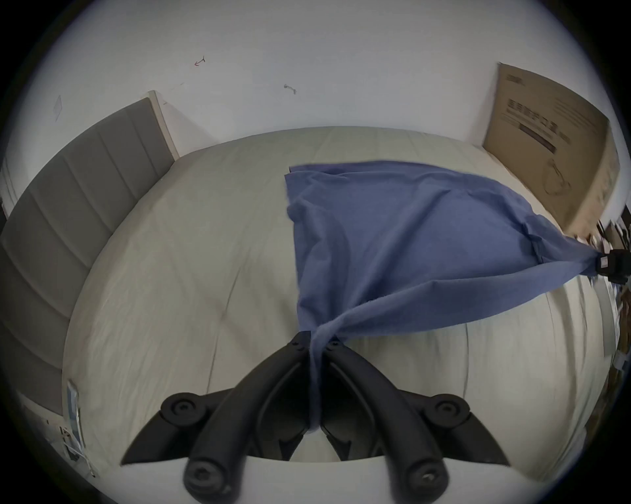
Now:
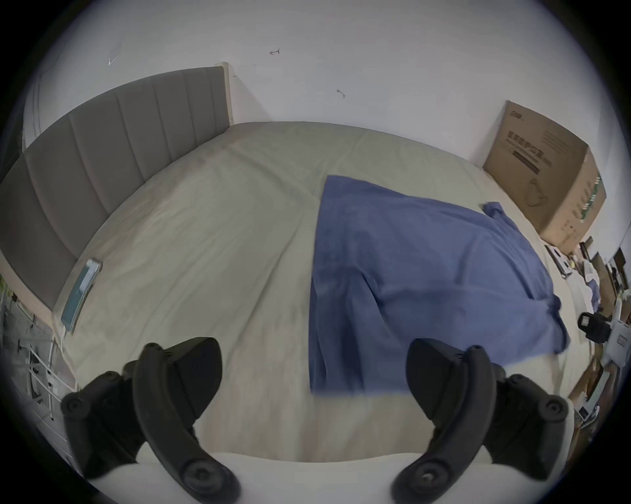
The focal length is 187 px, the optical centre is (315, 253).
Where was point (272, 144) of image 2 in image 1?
[199, 191]
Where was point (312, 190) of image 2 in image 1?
[225, 304]
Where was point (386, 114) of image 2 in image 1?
[354, 102]
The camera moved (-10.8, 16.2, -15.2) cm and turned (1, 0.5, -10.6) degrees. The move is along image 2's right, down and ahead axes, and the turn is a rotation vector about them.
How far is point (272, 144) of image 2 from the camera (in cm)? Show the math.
Match in image 1: (199, 191)
Lens distortion: too large to triangulate
Depth by eye ≈ 52.4 cm
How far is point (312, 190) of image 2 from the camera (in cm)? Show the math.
Match in image 1: (225, 304)
Lens distortion: too large to triangulate
Depth by eye ≈ 34.5 cm
